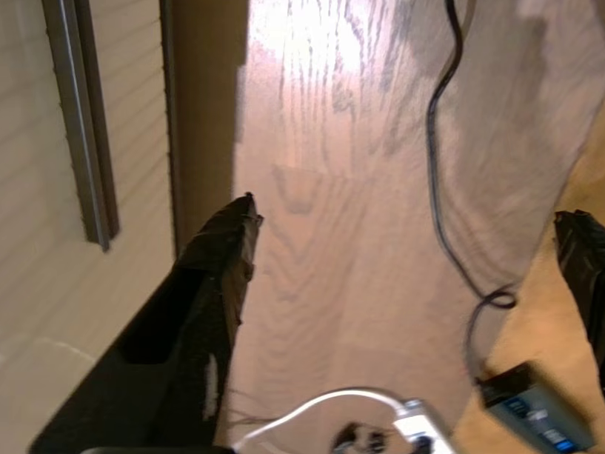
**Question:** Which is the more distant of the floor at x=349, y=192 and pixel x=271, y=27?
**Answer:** the floor at x=349, y=192

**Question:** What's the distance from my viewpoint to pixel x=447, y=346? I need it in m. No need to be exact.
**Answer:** approximately 0.77 meters

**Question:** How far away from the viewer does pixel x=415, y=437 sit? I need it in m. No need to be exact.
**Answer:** approximately 0.86 meters

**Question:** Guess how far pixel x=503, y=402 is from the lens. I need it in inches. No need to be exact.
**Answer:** approximately 29 inches

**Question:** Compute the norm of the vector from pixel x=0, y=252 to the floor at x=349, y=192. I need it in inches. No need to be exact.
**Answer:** approximately 16 inches

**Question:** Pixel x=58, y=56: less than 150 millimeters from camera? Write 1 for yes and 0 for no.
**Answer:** 0

